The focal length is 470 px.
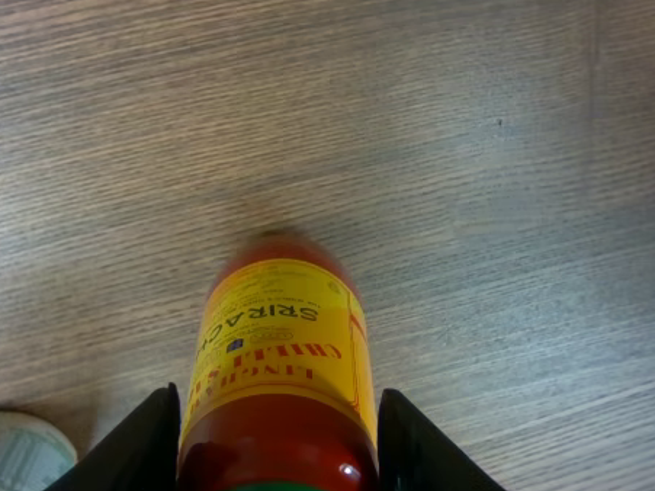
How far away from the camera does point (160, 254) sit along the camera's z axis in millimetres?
206

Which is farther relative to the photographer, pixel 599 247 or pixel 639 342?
pixel 639 342

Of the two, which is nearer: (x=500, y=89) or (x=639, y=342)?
(x=500, y=89)

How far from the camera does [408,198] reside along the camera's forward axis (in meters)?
0.232

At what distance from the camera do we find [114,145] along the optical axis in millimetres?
189

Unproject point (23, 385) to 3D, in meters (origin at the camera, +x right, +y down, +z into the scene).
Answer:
(-0.141, 0.065, 0.205)

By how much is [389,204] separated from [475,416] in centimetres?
13.9

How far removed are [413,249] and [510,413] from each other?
124 mm

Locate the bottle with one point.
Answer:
(282, 340)

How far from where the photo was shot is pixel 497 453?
0.292m

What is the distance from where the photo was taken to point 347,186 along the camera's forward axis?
222 millimetres

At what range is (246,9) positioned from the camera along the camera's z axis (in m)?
0.189

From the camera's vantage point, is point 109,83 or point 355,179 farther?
point 355,179

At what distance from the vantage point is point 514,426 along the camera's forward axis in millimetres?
290

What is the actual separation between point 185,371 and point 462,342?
0.147 meters

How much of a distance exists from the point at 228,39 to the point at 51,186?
0.096 m

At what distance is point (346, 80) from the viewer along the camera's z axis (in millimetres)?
209

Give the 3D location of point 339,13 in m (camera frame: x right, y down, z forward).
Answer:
(0.005, -0.099, 0.200)
